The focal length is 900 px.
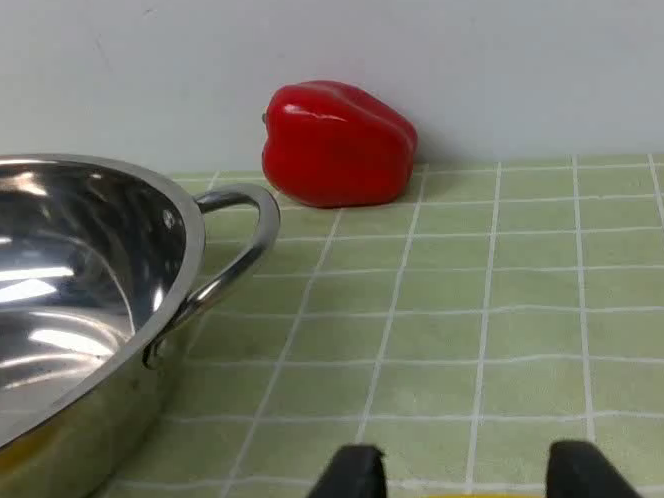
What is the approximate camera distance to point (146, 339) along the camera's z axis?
0.32 metres

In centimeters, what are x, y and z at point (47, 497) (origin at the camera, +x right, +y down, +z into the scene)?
(-9.9, 8.7, 32.9)

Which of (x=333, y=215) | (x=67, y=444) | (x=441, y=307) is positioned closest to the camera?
(x=67, y=444)

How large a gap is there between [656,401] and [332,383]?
137mm

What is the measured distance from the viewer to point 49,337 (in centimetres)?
46.6

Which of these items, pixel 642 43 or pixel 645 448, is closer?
pixel 645 448

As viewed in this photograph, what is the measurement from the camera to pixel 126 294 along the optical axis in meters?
0.46

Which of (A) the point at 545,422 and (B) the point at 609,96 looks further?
(B) the point at 609,96

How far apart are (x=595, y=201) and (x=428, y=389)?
0.18m

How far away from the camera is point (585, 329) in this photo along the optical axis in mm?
392

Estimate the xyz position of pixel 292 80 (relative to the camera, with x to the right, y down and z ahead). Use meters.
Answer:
(-0.024, -0.104, 0.571)

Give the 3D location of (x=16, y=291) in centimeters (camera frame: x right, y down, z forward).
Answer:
(-16.0, 2.2, 48.5)

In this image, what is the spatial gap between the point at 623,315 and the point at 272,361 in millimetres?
161

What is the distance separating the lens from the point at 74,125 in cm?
63.0

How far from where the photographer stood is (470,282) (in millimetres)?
445

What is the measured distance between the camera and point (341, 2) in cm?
53.4

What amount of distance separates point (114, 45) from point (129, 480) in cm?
31.5

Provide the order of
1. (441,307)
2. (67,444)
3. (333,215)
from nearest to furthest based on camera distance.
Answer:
(67,444) → (441,307) → (333,215)

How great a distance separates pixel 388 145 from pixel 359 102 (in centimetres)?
3.2

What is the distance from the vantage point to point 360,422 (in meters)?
0.37

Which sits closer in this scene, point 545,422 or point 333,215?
point 545,422

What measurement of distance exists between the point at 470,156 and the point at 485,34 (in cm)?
8.1

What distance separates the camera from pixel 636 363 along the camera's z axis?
0.36m
